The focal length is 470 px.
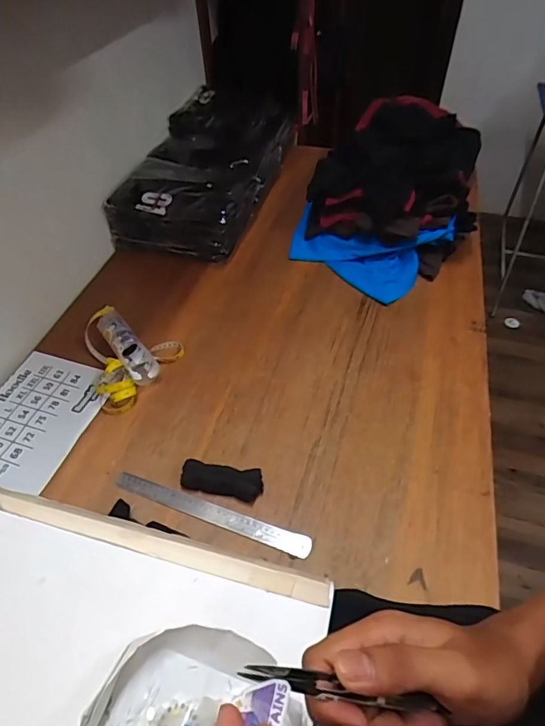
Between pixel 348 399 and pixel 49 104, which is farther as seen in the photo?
pixel 49 104

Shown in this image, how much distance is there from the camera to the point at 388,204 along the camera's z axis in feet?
3.478

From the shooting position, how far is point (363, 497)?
0.750 m

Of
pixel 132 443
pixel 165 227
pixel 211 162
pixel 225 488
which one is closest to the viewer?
pixel 225 488

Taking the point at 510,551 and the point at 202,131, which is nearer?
the point at 202,131

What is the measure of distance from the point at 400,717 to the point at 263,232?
1.069m

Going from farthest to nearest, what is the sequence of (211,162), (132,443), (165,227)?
(211,162)
(165,227)
(132,443)

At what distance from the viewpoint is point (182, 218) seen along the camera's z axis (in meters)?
1.061

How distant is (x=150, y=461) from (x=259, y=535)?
8.74 inches

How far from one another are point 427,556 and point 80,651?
47.6 centimetres

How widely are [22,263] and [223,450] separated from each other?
83.3cm

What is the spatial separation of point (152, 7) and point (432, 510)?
1.294 m

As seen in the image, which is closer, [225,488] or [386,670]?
[386,670]

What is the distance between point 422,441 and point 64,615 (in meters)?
0.595

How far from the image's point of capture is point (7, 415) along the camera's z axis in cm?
85.3

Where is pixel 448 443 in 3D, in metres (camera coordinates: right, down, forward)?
(0.307, 0.141, 0.815)

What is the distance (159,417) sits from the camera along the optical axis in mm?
847

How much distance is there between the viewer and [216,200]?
1071 millimetres

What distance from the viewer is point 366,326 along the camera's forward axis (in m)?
1.014

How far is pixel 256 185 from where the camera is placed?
1179 millimetres

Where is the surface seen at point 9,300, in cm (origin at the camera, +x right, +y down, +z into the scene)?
(-64.5, -15.3, 114.6)

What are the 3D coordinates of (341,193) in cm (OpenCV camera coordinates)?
(16.3, -40.0, 110.1)

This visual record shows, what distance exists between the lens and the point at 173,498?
74.3 cm
